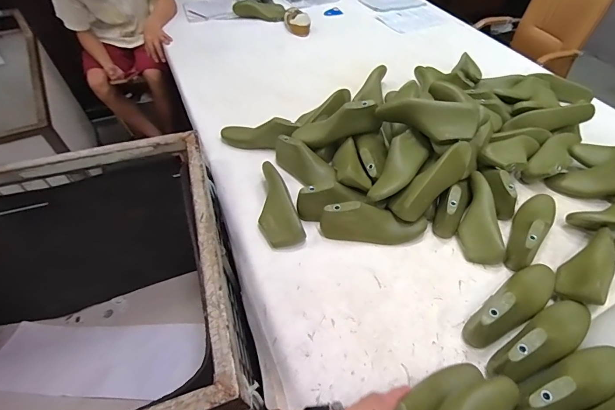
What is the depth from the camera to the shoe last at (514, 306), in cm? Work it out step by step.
Edges: (468, 344), (552, 269)
Actual size across the view ≈ 21.7 cm
Size in the image = √((552 − 468)² + (344 − 269)²) = 113 px
Focal length ≈ 340 px
Depth = focal length × actual size ÷ size in the image = 340 × 21.7 ÷ 113 = 65.3 cm
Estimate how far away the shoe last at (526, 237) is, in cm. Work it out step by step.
Edges: (547, 194), (507, 268)
Actual size across the view ≈ 19.2 cm
Size in the image = √((547 − 507)² + (268 − 194)²) = 84 px
Depth = focal length × actual size ÷ size in the image = 340 × 19.2 ÷ 84 = 77.7 cm
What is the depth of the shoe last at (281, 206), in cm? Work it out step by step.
Edges: (263, 163), (296, 246)
Actual size across the view ≈ 21.1 cm
Size in the image = √((296 − 263)² + (246 − 163)²) = 89 px
Depth = focal length × actual size ÷ size in the image = 340 × 21.1 ÷ 89 = 80.6 cm
